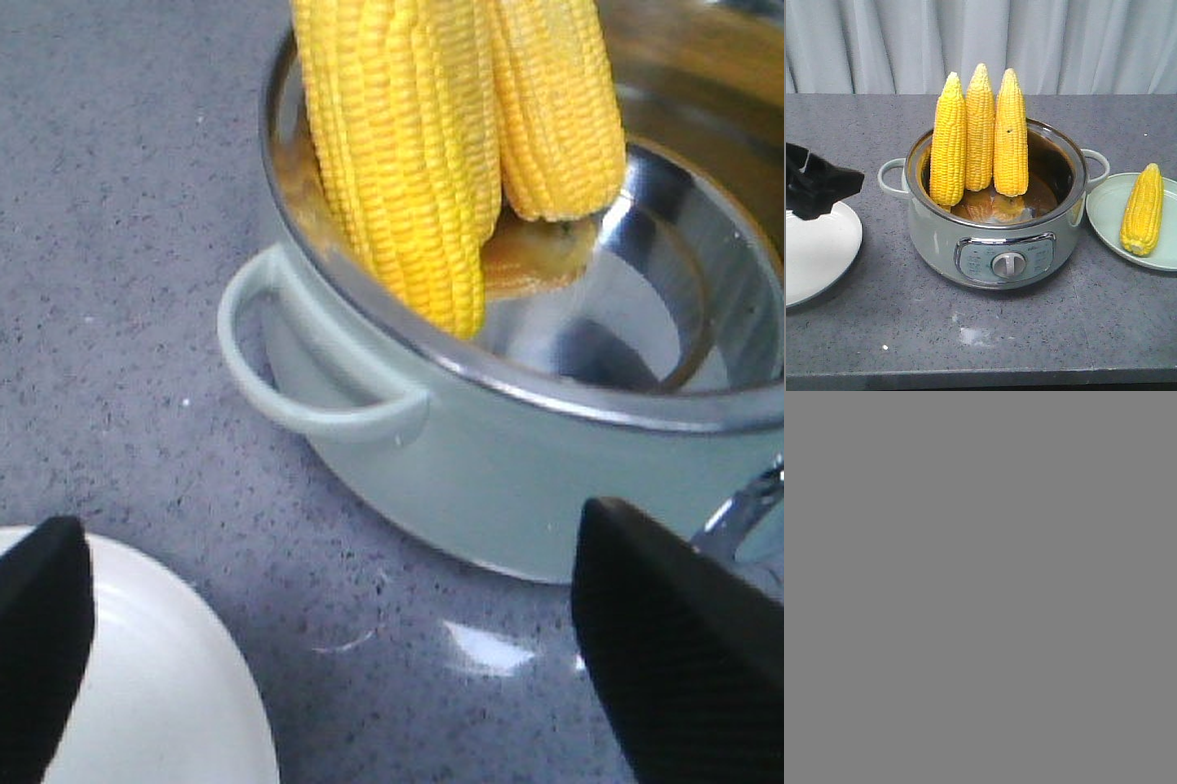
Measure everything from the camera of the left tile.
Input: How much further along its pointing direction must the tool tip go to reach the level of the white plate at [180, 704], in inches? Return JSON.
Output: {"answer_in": 4.6}
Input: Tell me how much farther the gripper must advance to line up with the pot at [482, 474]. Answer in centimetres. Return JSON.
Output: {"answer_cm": 11.3}
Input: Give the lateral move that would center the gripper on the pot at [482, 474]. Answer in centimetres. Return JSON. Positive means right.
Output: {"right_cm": 4.6}
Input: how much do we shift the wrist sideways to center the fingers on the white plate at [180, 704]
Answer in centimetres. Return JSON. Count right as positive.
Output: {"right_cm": -5.2}
